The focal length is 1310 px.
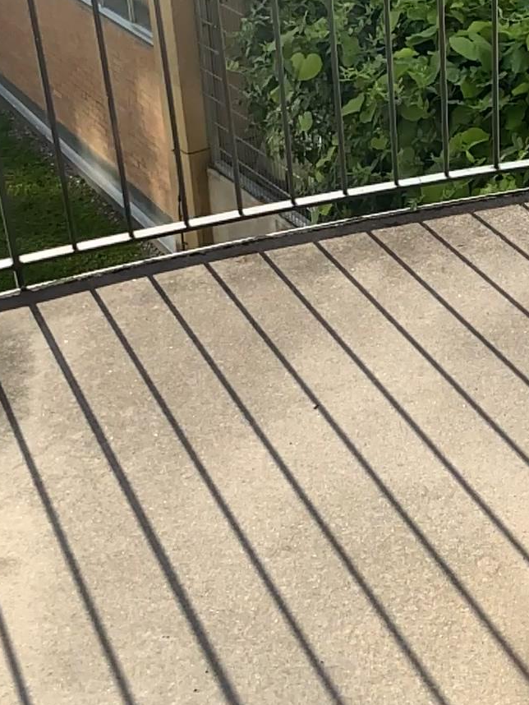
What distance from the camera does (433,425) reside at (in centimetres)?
237

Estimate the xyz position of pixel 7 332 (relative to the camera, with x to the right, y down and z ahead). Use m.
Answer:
(-0.52, -0.04, 2.75)

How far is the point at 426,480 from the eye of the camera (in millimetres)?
2249

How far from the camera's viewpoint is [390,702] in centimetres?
185

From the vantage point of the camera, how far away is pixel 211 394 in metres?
2.52

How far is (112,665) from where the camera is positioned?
6.41 feet

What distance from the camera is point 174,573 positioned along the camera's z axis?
2.11m

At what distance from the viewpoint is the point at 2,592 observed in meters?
2.10

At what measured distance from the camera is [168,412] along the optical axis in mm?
2470

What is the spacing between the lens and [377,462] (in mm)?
2302
